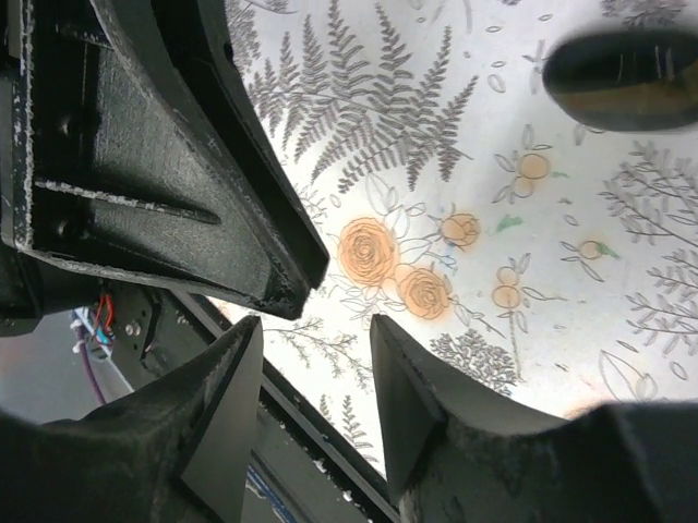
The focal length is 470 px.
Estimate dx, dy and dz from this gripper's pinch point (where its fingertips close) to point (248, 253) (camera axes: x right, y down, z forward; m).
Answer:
(-0.018, -0.022, -0.015)

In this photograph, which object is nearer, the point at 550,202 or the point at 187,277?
the point at 187,277

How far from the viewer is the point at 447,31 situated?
0.739 ft

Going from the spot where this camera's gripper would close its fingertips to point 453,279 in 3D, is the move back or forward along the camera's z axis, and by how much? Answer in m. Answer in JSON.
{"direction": "forward", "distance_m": 0.094}

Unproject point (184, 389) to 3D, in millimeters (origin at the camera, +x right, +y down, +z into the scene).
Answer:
(-30, 23, 84)

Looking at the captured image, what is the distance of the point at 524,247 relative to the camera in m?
0.220

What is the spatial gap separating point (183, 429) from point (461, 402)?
0.045 metres

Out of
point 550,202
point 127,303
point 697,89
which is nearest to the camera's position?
point 697,89

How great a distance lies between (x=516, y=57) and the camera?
0.210 metres

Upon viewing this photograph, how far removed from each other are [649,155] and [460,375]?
14.5 centimetres

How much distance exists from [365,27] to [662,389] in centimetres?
21.8

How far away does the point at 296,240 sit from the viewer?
14.6 centimetres

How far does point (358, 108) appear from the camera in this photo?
260mm

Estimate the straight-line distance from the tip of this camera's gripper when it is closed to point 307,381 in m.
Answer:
0.175

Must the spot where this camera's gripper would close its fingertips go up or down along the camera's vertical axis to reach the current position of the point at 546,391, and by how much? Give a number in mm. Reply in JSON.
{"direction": "down", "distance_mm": 41}

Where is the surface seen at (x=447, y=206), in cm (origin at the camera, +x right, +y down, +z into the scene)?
(4.9, -2.7, 23.9)

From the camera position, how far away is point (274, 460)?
1.125 ft

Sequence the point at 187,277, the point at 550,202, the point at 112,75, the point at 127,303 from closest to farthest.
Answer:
the point at 112,75 → the point at 187,277 → the point at 550,202 → the point at 127,303

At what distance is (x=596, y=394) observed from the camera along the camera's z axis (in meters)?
0.211

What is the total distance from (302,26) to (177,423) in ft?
0.857

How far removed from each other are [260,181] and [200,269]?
0.032 meters

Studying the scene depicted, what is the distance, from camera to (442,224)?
24.1 centimetres

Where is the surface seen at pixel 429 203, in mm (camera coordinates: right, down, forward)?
(40, -30, 244)

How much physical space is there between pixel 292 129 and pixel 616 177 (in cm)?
17.6

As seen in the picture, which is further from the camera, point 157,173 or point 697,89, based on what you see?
point 697,89

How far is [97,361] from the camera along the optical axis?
0.482 metres

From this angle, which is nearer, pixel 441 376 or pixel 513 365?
pixel 441 376
